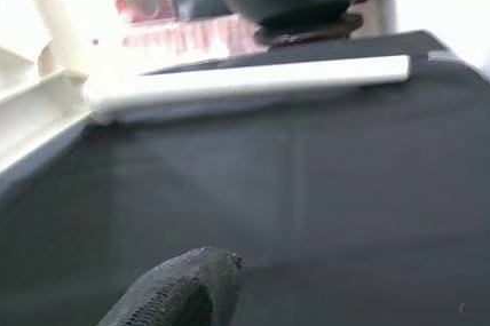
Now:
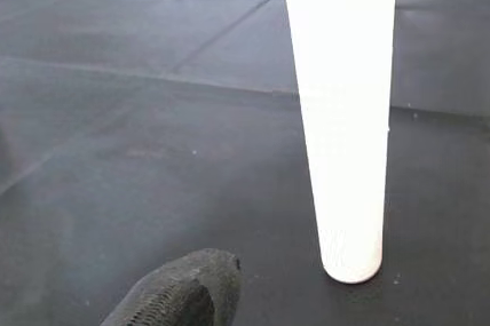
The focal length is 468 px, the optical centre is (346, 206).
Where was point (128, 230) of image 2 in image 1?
out of view
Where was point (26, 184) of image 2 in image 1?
out of view
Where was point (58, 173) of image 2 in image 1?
out of view
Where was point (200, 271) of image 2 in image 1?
on the gripper
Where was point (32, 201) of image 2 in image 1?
out of view
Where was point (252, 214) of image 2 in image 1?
out of view
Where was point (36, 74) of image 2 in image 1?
out of view
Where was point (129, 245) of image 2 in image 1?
out of view
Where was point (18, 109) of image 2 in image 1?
out of view
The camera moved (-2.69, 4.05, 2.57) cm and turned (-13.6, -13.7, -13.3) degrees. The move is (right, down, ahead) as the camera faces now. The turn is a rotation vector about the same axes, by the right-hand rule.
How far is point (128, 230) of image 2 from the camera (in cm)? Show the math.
Same point in image 1: out of view, so can't triangulate
Estimated depth ~ 27.1 cm
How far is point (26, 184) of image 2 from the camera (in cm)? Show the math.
Same point in image 1: out of view, so can't triangulate
Estimated depth ~ 30.4 cm
